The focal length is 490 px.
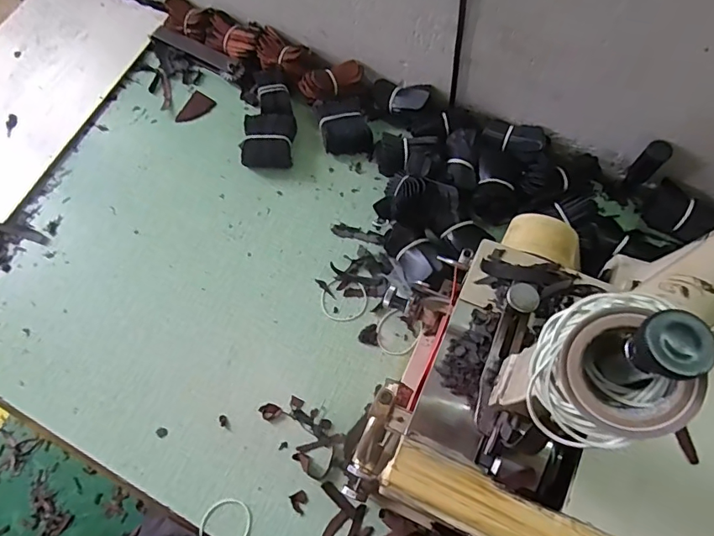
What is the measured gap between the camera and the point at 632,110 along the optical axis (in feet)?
1.615

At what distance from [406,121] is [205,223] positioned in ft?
0.907

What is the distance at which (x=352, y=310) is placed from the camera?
1.781 feet

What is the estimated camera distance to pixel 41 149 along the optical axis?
0.626 meters

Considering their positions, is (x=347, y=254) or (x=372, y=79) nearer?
(x=347, y=254)

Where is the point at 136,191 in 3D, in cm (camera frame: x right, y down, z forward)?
(-27.5, -9.6, 60.6)

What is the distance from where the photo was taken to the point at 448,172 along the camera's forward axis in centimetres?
56.5

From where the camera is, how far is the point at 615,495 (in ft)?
1.103

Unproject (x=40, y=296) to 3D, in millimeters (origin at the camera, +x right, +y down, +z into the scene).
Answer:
(-368, 34, 566)

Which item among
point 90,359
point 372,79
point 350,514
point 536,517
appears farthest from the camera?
point 372,79

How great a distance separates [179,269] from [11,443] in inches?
42.25

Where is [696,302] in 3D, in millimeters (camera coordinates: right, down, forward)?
(184, 18, 263)

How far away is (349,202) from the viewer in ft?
1.944

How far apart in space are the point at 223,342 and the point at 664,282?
0.419 m

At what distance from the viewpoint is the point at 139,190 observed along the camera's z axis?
60.6 cm

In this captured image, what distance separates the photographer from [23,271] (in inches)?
22.64

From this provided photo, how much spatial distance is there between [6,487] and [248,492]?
44.17 inches

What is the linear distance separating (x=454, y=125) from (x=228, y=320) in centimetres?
35.1

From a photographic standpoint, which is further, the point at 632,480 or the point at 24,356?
the point at 24,356

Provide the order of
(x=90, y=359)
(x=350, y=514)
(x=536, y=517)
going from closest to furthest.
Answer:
(x=536, y=517), (x=350, y=514), (x=90, y=359)

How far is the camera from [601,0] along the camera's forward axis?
40.7cm

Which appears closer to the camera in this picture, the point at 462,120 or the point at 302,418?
the point at 302,418

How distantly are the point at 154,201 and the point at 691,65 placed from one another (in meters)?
0.576
